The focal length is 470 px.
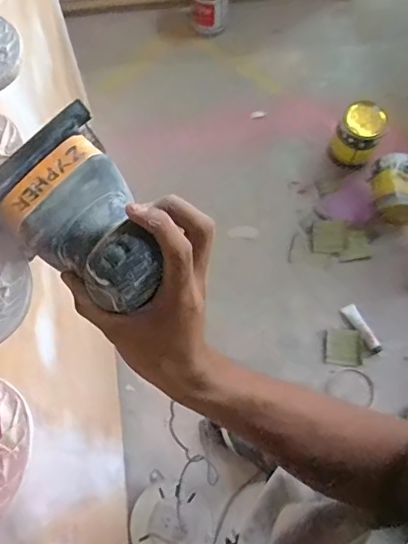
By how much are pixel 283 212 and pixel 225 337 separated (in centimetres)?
59.0

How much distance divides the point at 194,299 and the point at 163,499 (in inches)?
46.07

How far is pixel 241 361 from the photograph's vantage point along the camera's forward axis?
61.90 inches

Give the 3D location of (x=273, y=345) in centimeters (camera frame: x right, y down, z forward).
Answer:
(22.9, 24.4, 157.5)

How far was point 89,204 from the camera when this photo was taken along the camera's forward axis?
31.5 cm

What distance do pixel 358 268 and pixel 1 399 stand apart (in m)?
1.52

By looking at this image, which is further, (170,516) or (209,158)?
(209,158)

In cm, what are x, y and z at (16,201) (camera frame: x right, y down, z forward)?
(-12.8, -4.8, 31.2)

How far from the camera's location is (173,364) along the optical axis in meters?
0.36

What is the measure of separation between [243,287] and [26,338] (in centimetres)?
103.6

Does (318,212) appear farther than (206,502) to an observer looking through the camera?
Yes

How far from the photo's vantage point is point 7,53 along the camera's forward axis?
0.39 m

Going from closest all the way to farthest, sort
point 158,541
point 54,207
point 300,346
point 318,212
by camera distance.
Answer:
point 54,207, point 158,541, point 300,346, point 318,212

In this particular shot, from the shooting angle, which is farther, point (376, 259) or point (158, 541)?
point (376, 259)

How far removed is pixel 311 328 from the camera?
1592mm

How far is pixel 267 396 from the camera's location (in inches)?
16.53

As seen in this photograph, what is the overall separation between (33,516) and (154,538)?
2.727 feet

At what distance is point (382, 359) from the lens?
5.092 ft

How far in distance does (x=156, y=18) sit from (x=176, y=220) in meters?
2.08

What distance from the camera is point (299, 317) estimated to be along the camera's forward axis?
1.60m

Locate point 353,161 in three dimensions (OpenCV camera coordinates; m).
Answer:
(0.537, -0.401, 1.701)

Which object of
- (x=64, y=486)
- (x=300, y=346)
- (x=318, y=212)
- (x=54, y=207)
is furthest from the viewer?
(x=318, y=212)

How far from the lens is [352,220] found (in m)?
1.70
